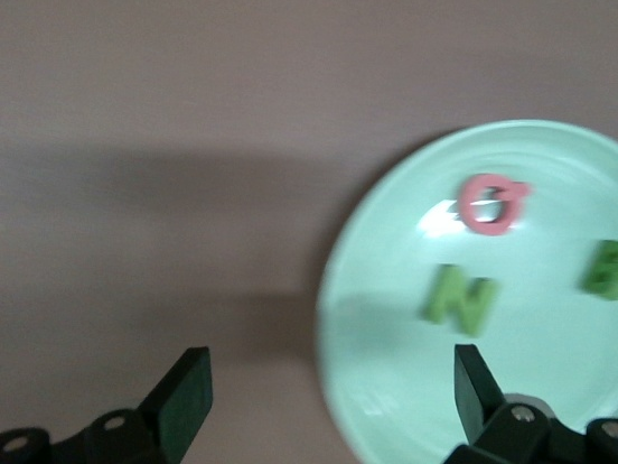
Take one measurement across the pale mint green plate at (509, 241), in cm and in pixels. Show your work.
Physical size: about 13.9 cm
Edges: (501, 123), (521, 392)
Size in the image = sqrt((521 - 501)^2 + (392 - 123)^2) = 270 px
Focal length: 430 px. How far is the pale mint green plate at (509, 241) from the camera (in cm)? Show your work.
Depth = focal length * physical size / size in the image = 430 * 13.9 / 270 = 22.1 cm
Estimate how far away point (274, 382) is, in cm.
21.8
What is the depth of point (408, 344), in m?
0.217
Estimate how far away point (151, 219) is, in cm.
21.0
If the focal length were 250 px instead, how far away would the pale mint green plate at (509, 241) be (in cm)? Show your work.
Depth = focal length * physical size / size in the image = 250 * 13.9 / 270 = 12.9 cm
